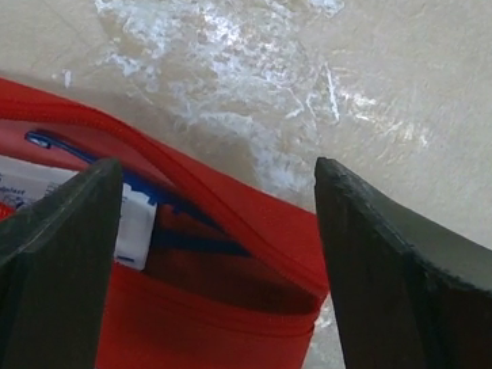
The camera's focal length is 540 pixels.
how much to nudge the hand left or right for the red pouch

Left by 0.3 cm.

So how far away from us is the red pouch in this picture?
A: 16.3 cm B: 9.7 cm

A: 16.3 cm

